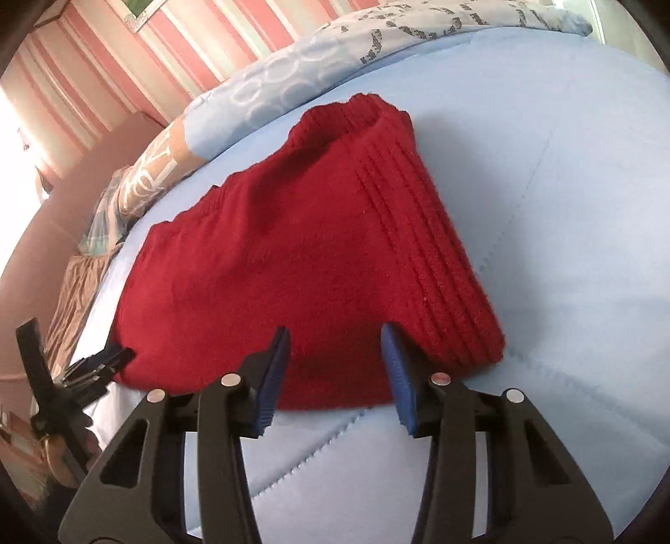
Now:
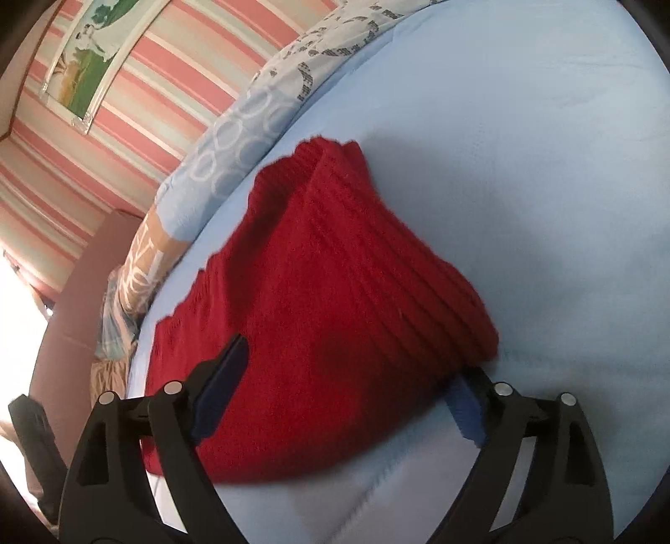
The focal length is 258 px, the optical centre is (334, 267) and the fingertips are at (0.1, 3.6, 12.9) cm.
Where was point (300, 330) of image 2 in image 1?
[319, 275]
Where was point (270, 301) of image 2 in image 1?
[291, 234]
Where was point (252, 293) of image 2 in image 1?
[272, 221]
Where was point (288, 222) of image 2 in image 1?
[327, 166]
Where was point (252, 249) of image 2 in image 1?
[282, 179]
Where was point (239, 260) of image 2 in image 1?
[266, 186]
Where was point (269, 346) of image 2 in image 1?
[278, 275]
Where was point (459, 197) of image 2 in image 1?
[491, 201]
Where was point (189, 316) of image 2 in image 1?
[191, 227]
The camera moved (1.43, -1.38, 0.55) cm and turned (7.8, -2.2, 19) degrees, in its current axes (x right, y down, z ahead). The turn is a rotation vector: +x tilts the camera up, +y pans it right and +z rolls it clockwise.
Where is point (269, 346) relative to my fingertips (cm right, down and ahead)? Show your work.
Same point in image 1: (278, 275)
Lens distortion: too large to triangulate
Depth by eye ≈ 14.6 cm
Right of the camera ≈ -3.9 cm
Down from the camera ≈ 4.8 cm
Offset = (right, down, depth) − fingertips = (-3.9, 4.8, 14.6) − (0.1, 3.6, 12.9) = (-4.0, 1.2, 1.7) cm
Is that point where the fingertips would close? maybe
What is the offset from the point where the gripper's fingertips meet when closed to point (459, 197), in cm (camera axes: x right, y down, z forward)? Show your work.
Same point in image 1: (491, 201)
Lens distortion: too large to triangulate
Depth by eye ≈ 13.2 cm
Right of the camera ≈ 7.1 cm
Down from the camera ≈ -4.0 cm
Offset = (right, down, depth) − fingertips = (7.1, -4.0, 13.2) − (0.1, 3.6, 12.9) = (7.0, -7.6, 0.3) cm
Is that point where the fingertips would close? no
